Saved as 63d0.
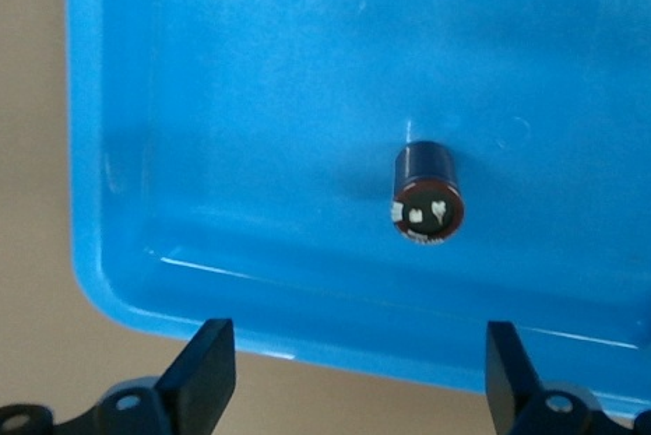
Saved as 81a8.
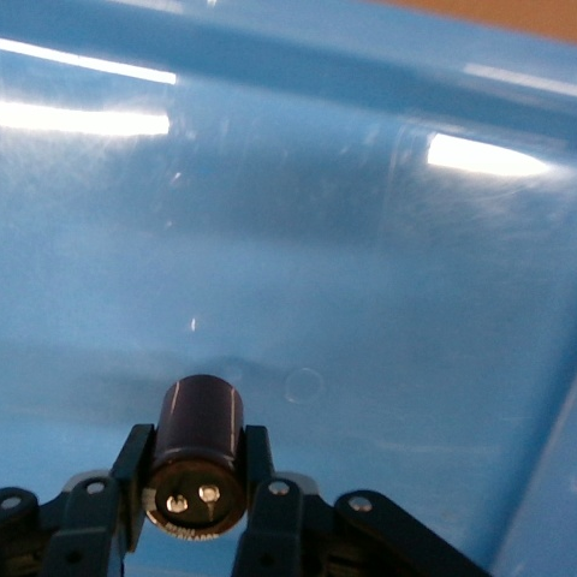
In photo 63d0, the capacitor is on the right.
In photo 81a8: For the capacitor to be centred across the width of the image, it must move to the right.
